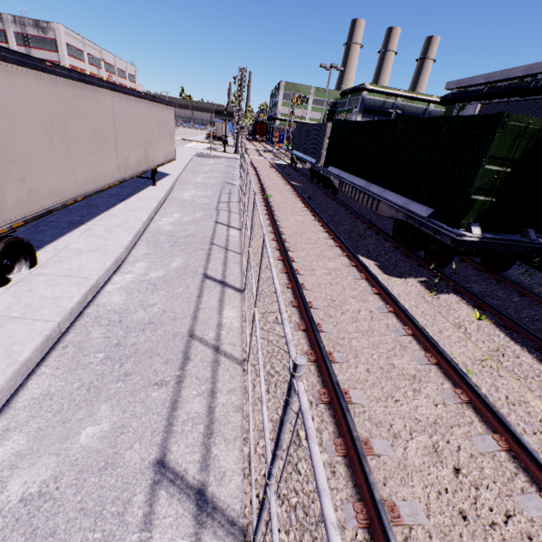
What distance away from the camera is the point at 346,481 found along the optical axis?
9.13 feet

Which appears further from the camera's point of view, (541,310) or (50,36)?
(50,36)

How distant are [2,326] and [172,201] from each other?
9.89 meters

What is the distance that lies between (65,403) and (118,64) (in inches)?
3791

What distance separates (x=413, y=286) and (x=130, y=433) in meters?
6.98

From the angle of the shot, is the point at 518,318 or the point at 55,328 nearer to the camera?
the point at 55,328

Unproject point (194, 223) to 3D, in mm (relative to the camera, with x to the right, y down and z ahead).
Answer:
(-2891, -1796, 10335)

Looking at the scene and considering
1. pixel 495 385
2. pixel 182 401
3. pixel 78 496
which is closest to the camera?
pixel 78 496

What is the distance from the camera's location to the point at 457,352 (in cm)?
495

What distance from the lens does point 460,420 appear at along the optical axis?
364 centimetres

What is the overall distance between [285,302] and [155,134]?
421 inches

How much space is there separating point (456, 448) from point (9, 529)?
178 inches

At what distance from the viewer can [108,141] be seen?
8116mm

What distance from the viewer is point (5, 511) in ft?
7.92

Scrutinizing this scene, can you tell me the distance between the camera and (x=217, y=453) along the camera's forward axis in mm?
3028

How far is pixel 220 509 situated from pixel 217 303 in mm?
3406

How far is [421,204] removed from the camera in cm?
834

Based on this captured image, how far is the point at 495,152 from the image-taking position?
6355mm

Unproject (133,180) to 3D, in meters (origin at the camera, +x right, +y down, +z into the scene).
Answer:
(-6.86, -4.51, 13.68)

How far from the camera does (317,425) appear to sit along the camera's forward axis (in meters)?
3.29

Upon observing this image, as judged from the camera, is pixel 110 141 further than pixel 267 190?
No

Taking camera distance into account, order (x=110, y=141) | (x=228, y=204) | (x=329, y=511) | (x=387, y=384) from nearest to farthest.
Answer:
1. (x=329, y=511)
2. (x=387, y=384)
3. (x=110, y=141)
4. (x=228, y=204)

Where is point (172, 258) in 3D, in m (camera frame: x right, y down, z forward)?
(-2.77, -0.35, 7.66)
